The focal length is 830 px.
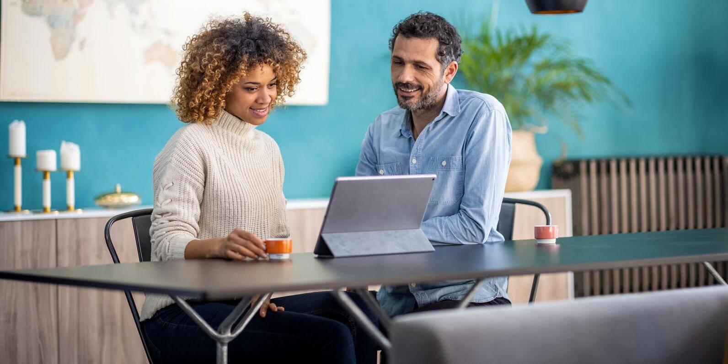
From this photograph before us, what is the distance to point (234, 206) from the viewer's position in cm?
224

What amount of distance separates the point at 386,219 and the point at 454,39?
82 centimetres

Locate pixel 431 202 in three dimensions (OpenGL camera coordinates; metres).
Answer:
(0.20, -0.06, -2.43)

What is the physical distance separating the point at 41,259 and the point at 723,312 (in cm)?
259

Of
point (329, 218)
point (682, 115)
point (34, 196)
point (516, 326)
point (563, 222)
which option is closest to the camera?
point (516, 326)

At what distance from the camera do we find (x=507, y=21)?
4.70m

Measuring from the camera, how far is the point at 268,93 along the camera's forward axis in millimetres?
2400

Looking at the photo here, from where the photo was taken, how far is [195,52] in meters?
2.36

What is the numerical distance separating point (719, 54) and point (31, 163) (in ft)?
13.4

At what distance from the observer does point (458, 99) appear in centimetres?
255

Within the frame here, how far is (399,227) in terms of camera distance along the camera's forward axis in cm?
206

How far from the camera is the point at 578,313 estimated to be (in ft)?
4.70

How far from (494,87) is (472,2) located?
52 centimetres

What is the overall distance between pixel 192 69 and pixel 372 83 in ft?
6.88

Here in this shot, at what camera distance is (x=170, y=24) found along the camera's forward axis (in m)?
3.82

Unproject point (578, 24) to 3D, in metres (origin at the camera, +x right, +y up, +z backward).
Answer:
(1.26, 0.93, -4.90)

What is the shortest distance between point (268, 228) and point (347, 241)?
17.1 inches

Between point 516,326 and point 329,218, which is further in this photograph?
point 329,218

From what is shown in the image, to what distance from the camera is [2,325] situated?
127 inches

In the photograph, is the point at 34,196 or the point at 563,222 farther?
the point at 563,222

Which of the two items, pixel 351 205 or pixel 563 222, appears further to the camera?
pixel 563 222

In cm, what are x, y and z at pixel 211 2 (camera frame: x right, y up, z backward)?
(-71, 84, -390)

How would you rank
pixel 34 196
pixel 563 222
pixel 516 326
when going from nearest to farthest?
pixel 516 326, pixel 34 196, pixel 563 222
